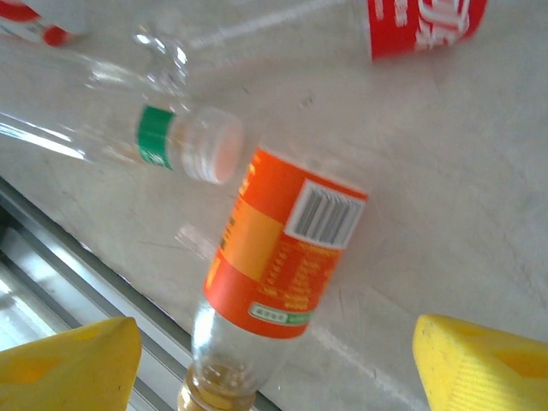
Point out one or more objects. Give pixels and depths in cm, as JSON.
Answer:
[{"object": "metal rail", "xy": [51, 256], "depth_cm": 25.4}, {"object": "orange-labelled bottle", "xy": [282, 247], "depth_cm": 14.1}]

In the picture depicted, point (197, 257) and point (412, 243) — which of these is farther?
point (197, 257)

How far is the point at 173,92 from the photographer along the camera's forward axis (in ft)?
0.736

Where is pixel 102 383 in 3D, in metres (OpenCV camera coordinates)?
(-0.037, 0.039, 0.074)

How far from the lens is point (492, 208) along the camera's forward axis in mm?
171

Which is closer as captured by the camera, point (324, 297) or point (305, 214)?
point (305, 214)

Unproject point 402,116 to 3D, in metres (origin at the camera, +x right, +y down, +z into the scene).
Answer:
(0.073, -0.050, 0.184)

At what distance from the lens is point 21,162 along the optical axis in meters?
0.264

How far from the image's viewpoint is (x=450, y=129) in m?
0.178

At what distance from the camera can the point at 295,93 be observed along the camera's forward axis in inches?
7.93

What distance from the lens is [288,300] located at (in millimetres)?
148

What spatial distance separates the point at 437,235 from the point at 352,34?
12.3cm

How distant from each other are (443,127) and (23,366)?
19.6 centimetres

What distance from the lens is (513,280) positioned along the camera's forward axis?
168 mm

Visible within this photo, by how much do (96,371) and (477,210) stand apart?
0.180 m

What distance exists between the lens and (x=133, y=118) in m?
0.219

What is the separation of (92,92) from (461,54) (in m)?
0.239

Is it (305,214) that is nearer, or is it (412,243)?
(305,214)
